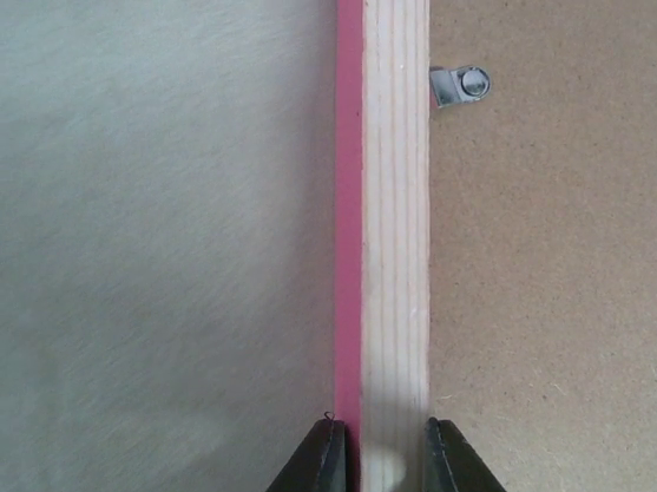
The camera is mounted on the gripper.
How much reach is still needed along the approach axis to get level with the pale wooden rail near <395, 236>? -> 0.9 cm.
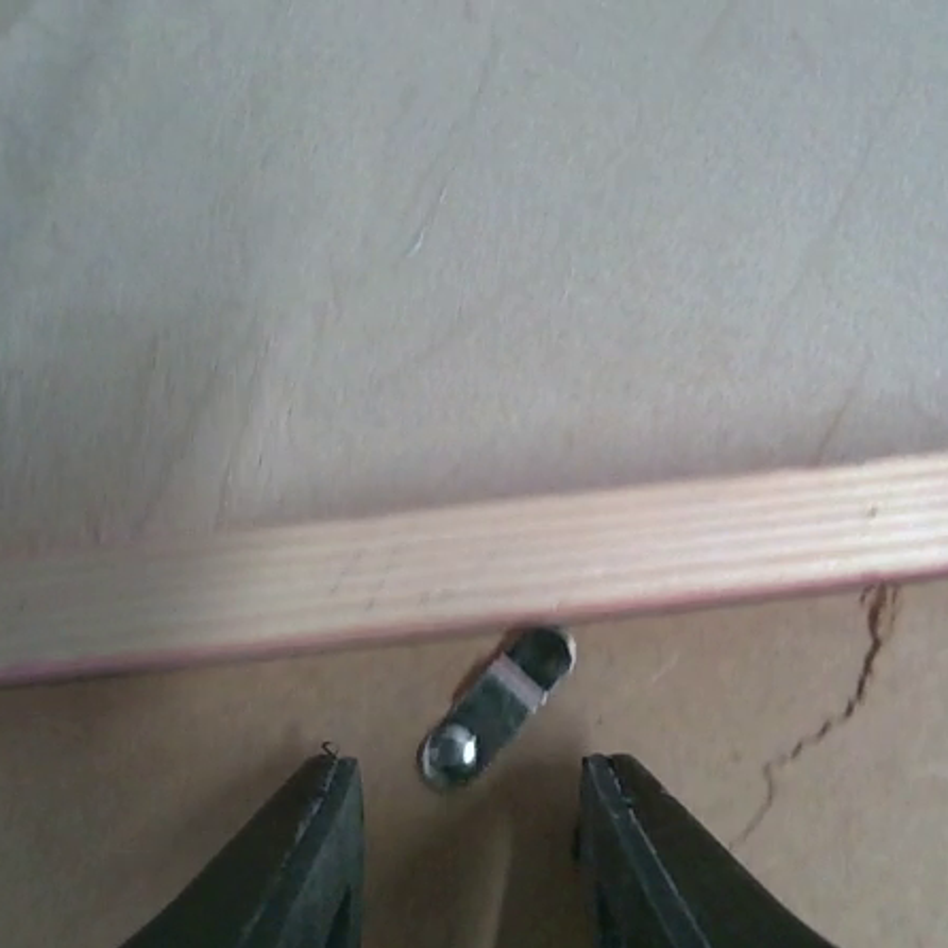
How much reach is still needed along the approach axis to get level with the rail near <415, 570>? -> 1.6 cm.
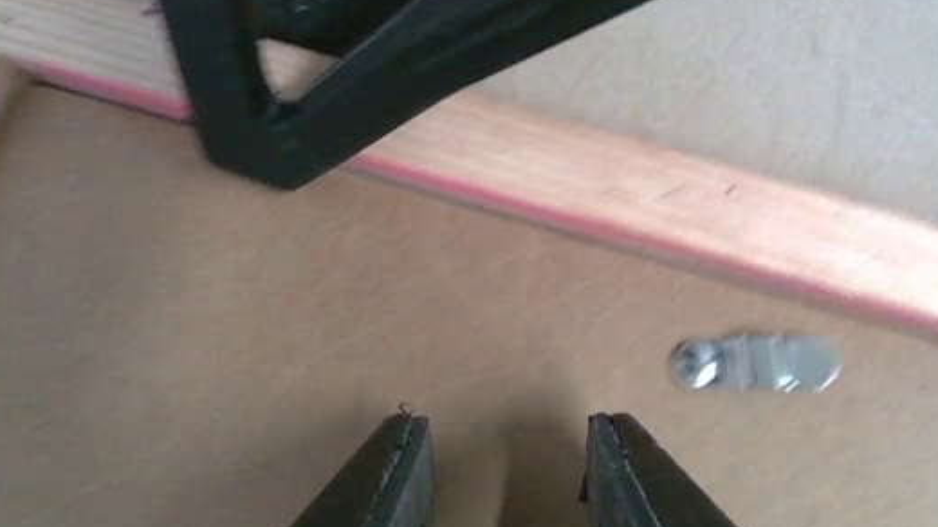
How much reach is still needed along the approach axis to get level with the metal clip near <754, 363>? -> 2.0 cm.
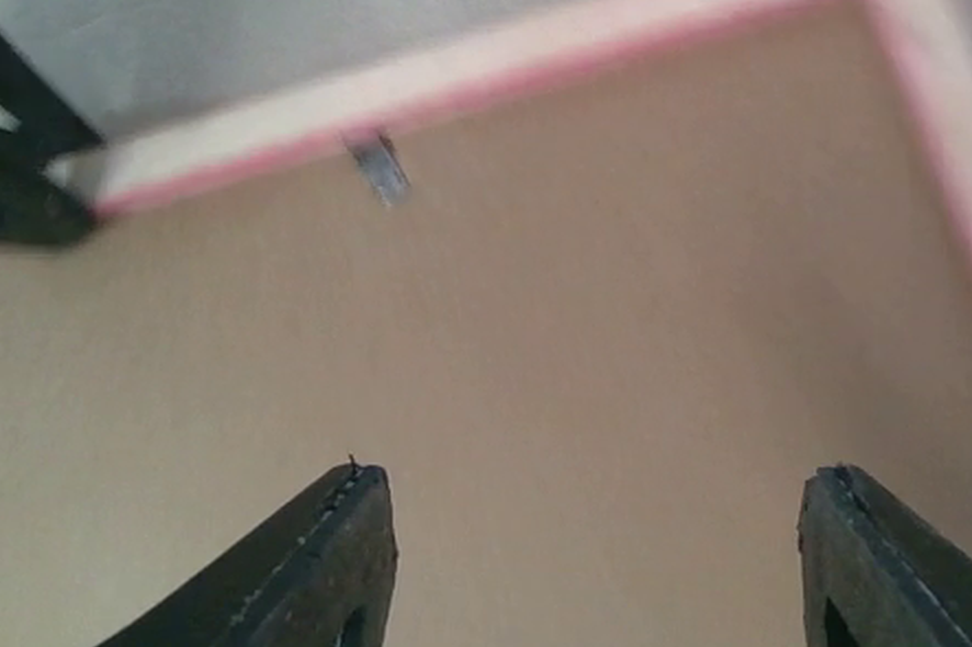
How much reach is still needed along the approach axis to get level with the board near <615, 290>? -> 9.7 cm.
